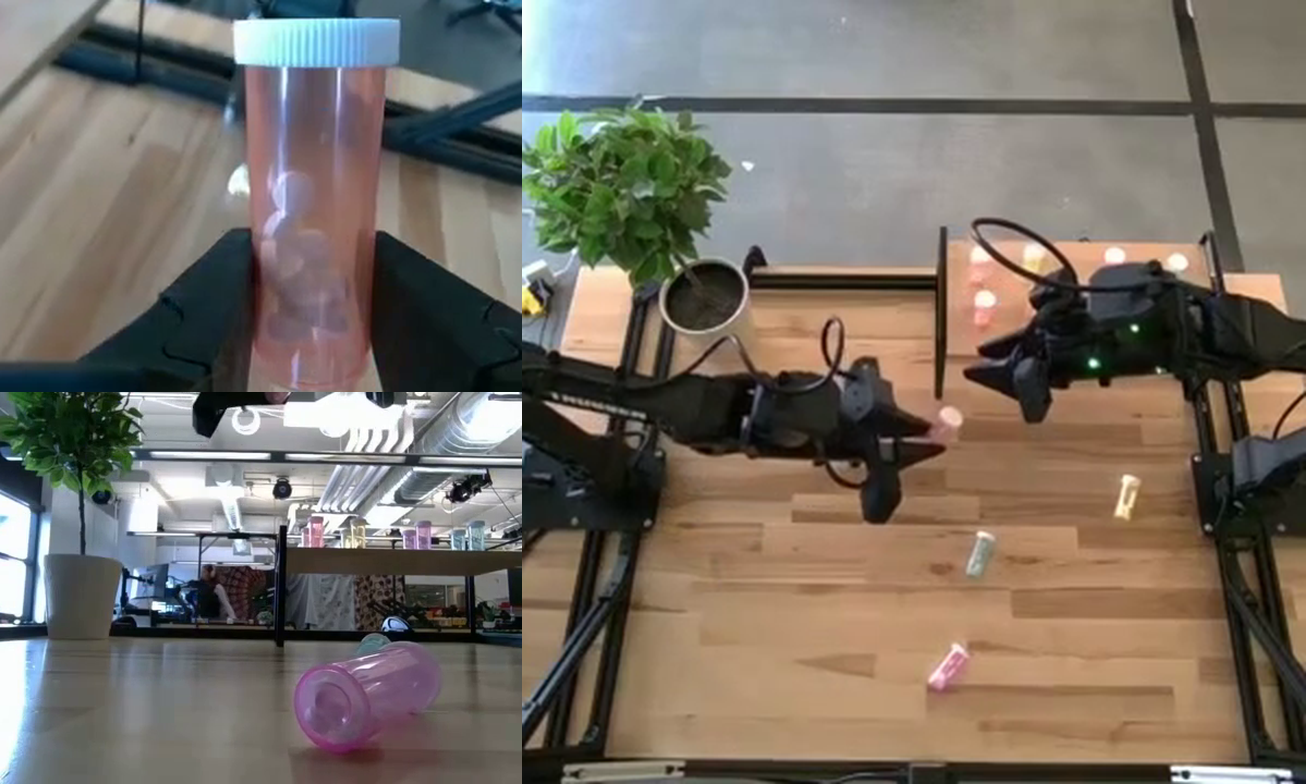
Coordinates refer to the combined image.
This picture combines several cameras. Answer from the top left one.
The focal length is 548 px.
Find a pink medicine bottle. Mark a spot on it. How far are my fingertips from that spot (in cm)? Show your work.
Where the fingertips would meet: at (318, 258), depth ≈ 11.0 cm
Pink medicine bottle: at (312, 199), depth ≈ 8.8 cm
Ahead = object depth − fingertip depth = 8.8 − 11.0 = -2.2 cm
Right of the fingertips ≈ -0.3 cm
Down from the fingertips ≈ -1.3 cm
Distance = √(ahead² + right² + down²) = √((-2.2)² + (-0.3)² + (-1.3)²) = 2.6 cm
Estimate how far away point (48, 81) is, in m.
0.570
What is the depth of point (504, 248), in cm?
51.4
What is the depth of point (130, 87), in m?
0.588
